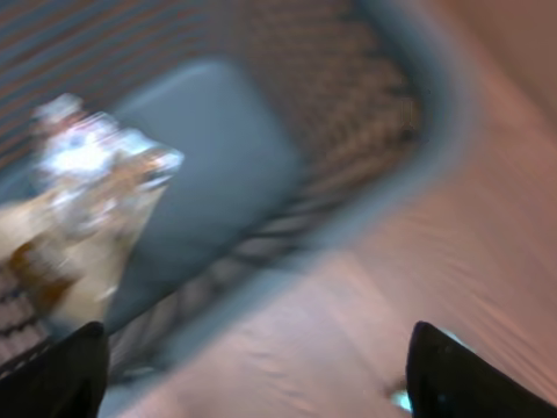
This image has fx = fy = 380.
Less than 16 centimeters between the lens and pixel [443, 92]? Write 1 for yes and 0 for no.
0
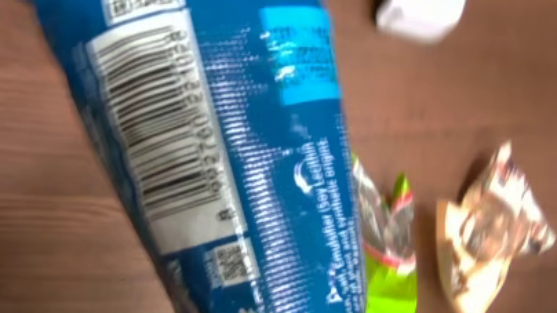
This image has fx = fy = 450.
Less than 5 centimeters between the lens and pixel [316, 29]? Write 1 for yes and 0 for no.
0
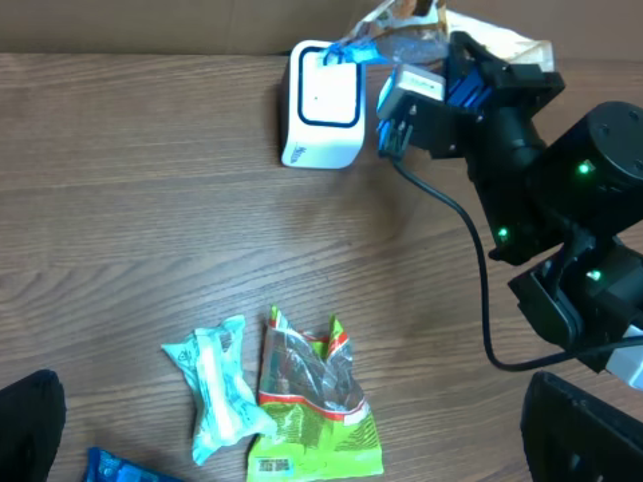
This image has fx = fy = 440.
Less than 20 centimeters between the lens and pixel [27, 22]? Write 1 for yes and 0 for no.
0
